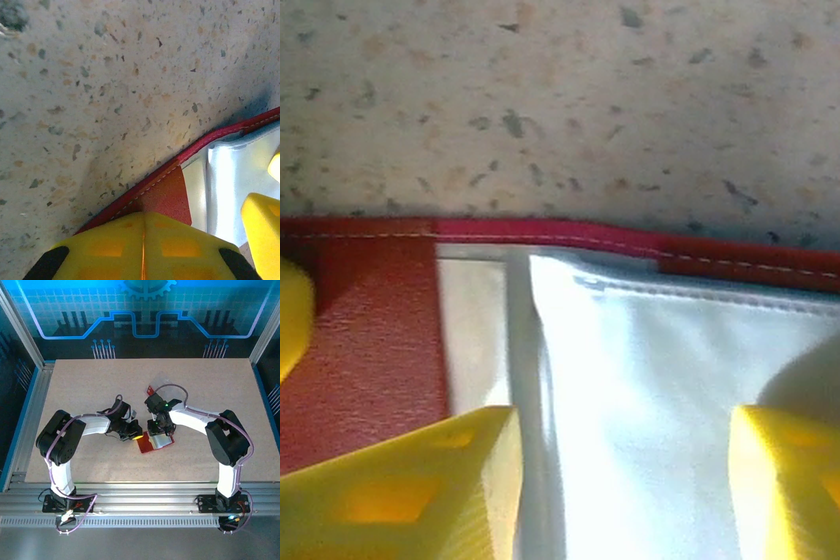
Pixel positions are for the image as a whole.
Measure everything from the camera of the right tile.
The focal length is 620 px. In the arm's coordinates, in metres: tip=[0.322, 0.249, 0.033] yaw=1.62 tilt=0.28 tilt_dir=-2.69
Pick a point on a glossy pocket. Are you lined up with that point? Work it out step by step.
Glossy pocket: pixel (741, 350)
Where the gripper would land: (635, 380)
Gap right in the image ≈ 0.018 m
Gap up in the image ≈ 0.007 m
Image right, in the arm's axes = (cos(yaw), sin(yaw)) = (cos(1.62), sin(1.62)) = (-0.049, 0.999)
Image up, in the arm's axes = (-sin(yaw), cos(yaw)) = (-0.999, -0.049)
Move = gap right · image right + gap up · image up = 0.018 · (-0.049, 0.999) + 0.007 · (-0.999, -0.049) = (-0.008, 0.018) m
Goal = tip + move = (0.322, 0.249) + (-0.008, 0.018) = (0.314, 0.267) m
Distance to move = √((-0.008)² + 0.018²) = 0.01970 m
Lined up (within 0.02 m)? 0.01970 < 0.02, so yes
